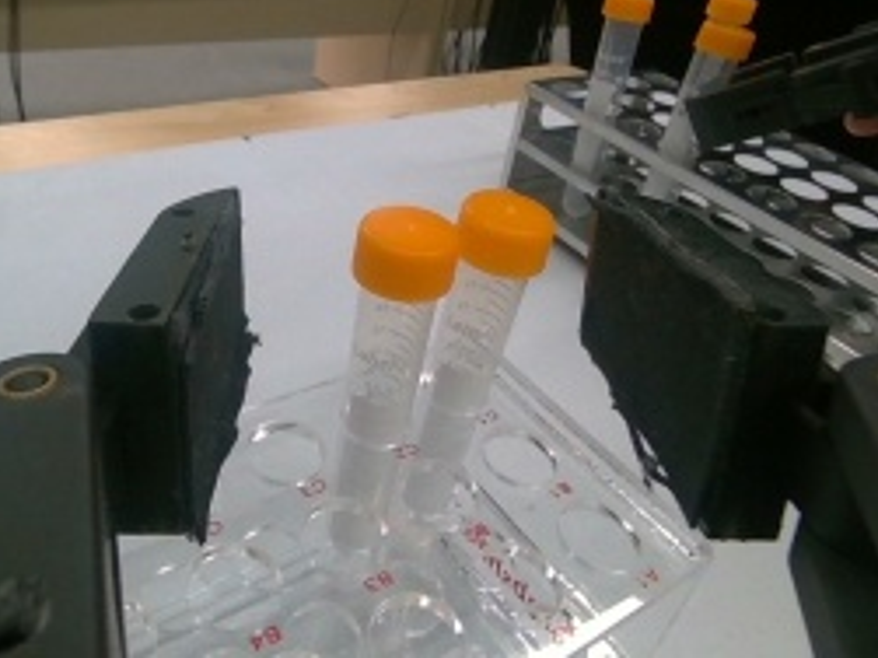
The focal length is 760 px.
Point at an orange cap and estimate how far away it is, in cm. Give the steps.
Position in the image: (407, 236)
Edges: (355, 253), (456, 253)
Size in the image = 456 - 355 = 101 px
Actual size ~ 2.0 cm
Depth = focal length * actual size / size in the image = 760 * 2.0 / 101 = 15.0 cm
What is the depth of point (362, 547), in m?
0.149
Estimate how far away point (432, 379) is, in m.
0.188
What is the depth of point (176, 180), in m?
0.408
